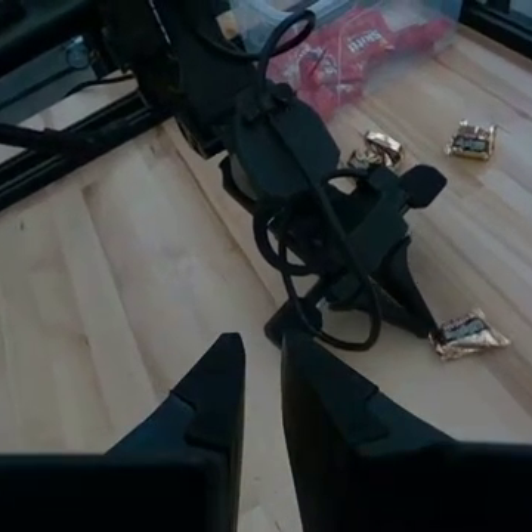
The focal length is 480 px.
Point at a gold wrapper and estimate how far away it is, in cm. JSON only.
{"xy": [464, 337], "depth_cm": 37.4}
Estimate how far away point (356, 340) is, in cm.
40.9
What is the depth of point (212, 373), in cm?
8.2
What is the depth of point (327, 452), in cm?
7.3
